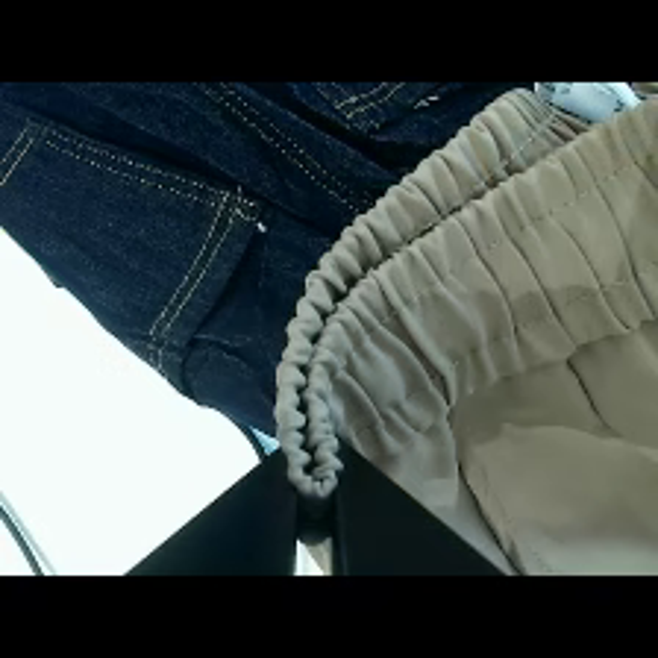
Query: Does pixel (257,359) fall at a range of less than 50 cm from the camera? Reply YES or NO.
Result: YES
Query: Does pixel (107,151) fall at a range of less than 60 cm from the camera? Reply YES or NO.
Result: YES
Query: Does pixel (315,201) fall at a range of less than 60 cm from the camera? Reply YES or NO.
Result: YES
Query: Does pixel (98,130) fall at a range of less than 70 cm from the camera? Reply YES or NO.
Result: YES
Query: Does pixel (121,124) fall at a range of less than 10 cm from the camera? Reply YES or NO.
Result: NO
